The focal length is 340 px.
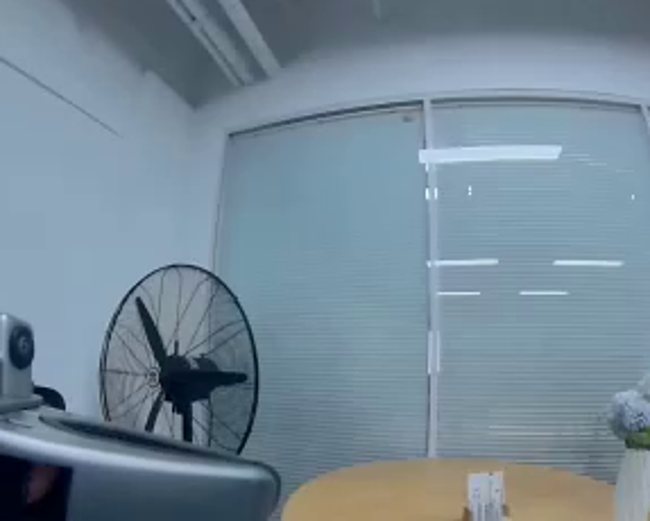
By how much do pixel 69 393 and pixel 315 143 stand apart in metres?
1.635

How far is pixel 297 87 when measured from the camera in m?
1.992

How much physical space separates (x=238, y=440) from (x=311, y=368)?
1.797 feet

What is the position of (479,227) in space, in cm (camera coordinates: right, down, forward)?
(65.8, -16.2, 142.1)

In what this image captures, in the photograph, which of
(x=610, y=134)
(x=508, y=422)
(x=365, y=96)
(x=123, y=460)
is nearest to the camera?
(x=123, y=460)

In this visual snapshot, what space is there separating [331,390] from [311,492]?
60.7 centimetres

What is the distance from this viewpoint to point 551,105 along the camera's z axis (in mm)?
1501

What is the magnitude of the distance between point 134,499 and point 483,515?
776mm

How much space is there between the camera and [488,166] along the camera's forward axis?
149.5 centimetres

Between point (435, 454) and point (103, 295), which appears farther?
point (103, 295)

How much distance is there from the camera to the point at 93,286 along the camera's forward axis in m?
1.395

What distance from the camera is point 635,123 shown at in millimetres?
1342

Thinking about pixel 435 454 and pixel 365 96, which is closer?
pixel 435 454

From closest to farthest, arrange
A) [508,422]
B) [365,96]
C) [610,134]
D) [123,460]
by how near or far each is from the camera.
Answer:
[123,460], [508,422], [610,134], [365,96]

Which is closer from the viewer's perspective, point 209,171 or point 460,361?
point 460,361

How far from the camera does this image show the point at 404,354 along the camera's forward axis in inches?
53.13

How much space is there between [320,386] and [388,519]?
80.9 cm

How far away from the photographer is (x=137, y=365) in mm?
1228

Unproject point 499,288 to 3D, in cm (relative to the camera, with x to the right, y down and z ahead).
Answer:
(71.8, 9.3, 131.3)

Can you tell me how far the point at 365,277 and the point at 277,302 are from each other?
43.5 centimetres

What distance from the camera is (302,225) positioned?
1696 millimetres

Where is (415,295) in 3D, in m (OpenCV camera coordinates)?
(0.383, 0.141, 1.415)

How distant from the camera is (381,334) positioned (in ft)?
4.618
